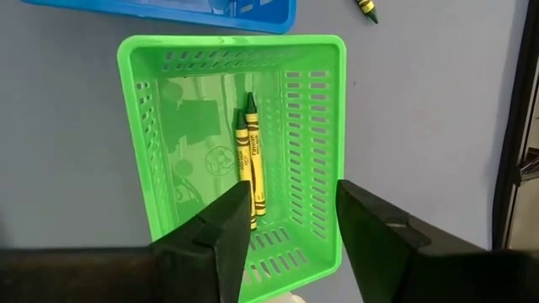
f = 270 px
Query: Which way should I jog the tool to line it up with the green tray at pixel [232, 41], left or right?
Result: Left, I think.
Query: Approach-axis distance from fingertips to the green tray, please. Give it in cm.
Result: 3.7 centimetres forward.
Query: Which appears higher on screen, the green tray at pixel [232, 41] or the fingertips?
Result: In the camera image, the green tray at pixel [232, 41] appears higher than the fingertips.
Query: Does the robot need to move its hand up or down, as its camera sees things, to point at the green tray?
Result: Go up to aim at the green tray.
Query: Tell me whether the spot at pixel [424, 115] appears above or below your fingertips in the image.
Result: In the image, the spot at pixel [424, 115] is above the fingertips.
